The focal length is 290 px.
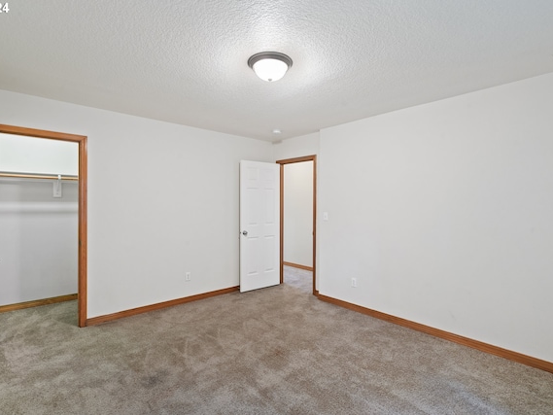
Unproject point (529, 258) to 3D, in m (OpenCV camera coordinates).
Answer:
(2.16, 0.43, 2.49)

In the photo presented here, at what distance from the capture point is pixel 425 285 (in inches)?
124

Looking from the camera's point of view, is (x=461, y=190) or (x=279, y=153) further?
(x=279, y=153)

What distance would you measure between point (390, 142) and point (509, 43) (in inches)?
60.4

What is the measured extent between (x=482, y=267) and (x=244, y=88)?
9.20 feet

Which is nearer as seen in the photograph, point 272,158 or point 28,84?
point 28,84

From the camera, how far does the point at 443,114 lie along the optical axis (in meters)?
2.98

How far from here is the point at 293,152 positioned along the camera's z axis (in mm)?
4754

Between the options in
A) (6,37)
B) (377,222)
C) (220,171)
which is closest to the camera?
(6,37)

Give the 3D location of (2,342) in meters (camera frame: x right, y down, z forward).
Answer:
(-2.67, 1.32, 2.83)

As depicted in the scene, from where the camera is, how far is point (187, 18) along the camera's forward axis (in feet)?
5.63

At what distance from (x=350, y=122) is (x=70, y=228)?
4.19 meters

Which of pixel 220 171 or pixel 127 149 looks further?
pixel 220 171

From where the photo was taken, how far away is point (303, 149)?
459 centimetres

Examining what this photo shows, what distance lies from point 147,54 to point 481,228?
3222 mm

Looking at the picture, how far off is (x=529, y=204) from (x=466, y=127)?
34.7 inches

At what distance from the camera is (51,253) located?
404 cm

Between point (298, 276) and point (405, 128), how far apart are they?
332 centimetres

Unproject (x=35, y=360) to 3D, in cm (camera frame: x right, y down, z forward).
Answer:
(-209, 132, 252)

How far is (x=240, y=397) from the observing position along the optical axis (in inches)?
81.0

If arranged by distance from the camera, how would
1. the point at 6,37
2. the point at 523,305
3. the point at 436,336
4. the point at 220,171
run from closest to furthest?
the point at 6,37 → the point at 523,305 → the point at 436,336 → the point at 220,171

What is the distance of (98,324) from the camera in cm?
329

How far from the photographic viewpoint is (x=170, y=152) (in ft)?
12.8
